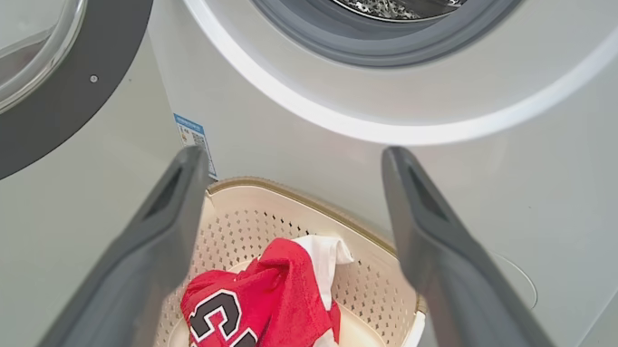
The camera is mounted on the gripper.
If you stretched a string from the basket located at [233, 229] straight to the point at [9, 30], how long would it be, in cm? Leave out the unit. 33.0
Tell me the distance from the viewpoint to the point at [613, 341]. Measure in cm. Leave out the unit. 54.5
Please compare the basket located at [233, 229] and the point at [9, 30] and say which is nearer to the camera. point at [9, 30]
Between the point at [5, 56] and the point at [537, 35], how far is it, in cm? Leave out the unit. 43.5
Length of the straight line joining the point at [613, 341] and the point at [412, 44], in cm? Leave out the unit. 43.8
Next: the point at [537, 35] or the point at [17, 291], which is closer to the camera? point at [537, 35]
